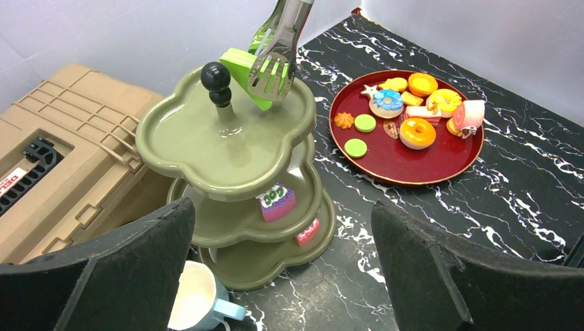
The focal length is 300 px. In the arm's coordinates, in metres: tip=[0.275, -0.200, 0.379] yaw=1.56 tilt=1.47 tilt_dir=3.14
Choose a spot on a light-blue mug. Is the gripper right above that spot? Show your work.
Light-blue mug: pixel (195, 300)
Going straight down, the gripper lands at: (299, 313)
Gap right in the image ≈ -0.129 m
Gap up in the image ≈ 0.002 m
Image right, in the arm's axes = (cos(yaw), sin(yaw)) = (cos(1.56), sin(1.56)) = (0.011, 1.000)
Image up, in the arm's axes = (-sin(yaw), cos(yaw)) = (-1.000, 0.011)
Move = gap right * image right + gap up * image up = -0.129 * (0.011, 1.000) + 0.002 * (-1.000, 0.011) = (-0.003, -0.129) m
Target = tip + move = (0.275, -0.200) + (-0.003, -0.129) = (0.272, -0.329) m
Length of the move = sqrt((-0.003)^2 + (-0.129)^2) = 0.129 m
Lined up (within 0.02 m)? 0.129 >= 0.02, so no
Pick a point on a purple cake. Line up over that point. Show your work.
Purple cake: pixel (277, 201)
Going straight down, the gripper lands at: (299, 313)
Gap right in the image ≈ -0.020 m
Gap up in the image ≈ 0.106 m
Image right, in the arm's axes = (cos(yaw), sin(yaw)) = (cos(1.56), sin(1.56)) = (0.011, 1.000)
Image up, in the arm's axes = (-sin(yaw), cos(yaw)) = (-1.000, 0.011)
Move = gap right * image right + gap up * image up = -0.020 * (0.011, 1.000) + 0.106 * (-1.000, 0.011) = (-0.106, -0.019) m
Target = tip + move = (0.275, -0.200) + (-0.106, -0.019) = (0.169, -0.219) m
Length of the move = sqrt((-0.106)^2 + (-0.019)^2) = 0.108 m
Already lined up (within 0.02 m)? 0.108 >= 0.02, so no
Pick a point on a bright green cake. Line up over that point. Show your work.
Bright green cake: pixel (239, 62)
Going straight down, the gripper lands at: (299, 313)
Gap right in the image ≈ -0.049 m
Gap up in the image ≈ 0.184 m
Image right, in the arm's axes = (cos(yaw), sin(yaw)) = (cos(1.56), sin(1.56)) = (0.011, 1.000)
Image up, in the arm's axes = (-sin(yaw), cos(yaw)) = (-1.000, 0.011)
Move = gap right * image right + gap up * image up = -0.049 * (0.011, 1.000) + 0.184 * (-1.000, 0.011) = (-0.185, -0.047) m
Target = tip + move = (0.275, -0.200) + (-0.185, -0.047) = (0.090, -0.247) m
Length of the move = sqrt((-0.185)^2 + (-0.047)^2) = 0.191 m
Already lined up (within 0.02 m)? 0.191 >= 0.02, so no
